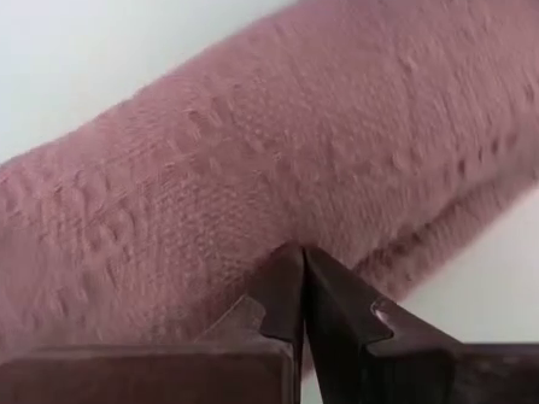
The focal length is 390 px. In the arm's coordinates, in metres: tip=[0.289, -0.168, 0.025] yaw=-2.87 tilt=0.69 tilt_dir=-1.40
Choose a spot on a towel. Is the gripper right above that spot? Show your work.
Towel: at (274, 158)
Where the gripper would land: (288, 279)
Error right in the image ≈ -0.008 m
Error up in the image ≈ 0.028 m
Image right, in the arm's axes = (cos(yaw), sin(yaw)) = (cos(-2.87), sin(-2.87)) = (-0.963, -0.268)
Image up, in the arm's axes = (-sin(yaw), cos(yaw)) = (0.268, -0.963)
Move = error right × image right + error up × image up = -0.008 × (-0.963, -0.268) + 0.028 × (0.268, -0.963) = (0.015, -0.025) m
Goal = tip + move = (0.289, -0.168) + (0.015, -0.025) = (0.304, -0.193) m
Length of the move = √(0.015² + (-0.025)²) = 0.029 m
Lined up (within 0.02 m)? 0.029 ≥ 0.02, so no
